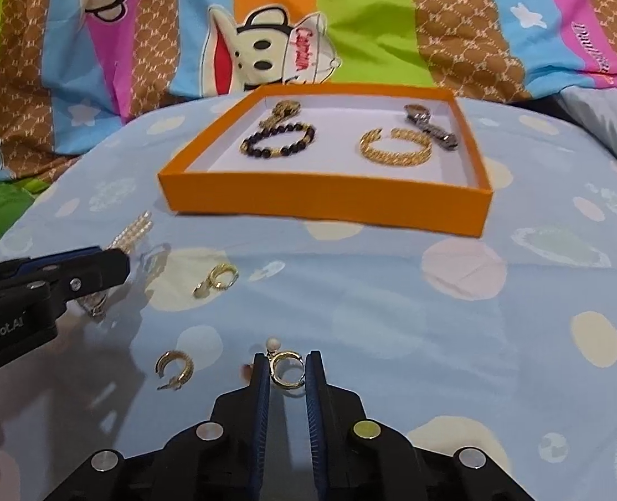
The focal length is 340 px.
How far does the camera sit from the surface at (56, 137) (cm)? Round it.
Approx. 48 centimeters
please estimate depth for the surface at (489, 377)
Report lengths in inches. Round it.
Approx. 5 inches
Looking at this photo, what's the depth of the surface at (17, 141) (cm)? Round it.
Approx. 43 centimeters
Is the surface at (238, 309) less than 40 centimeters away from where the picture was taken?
Yes
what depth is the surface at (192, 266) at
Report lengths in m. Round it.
Approx. 0.19 meters
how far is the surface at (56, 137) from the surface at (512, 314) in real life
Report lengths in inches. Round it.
Approx. 28 inches
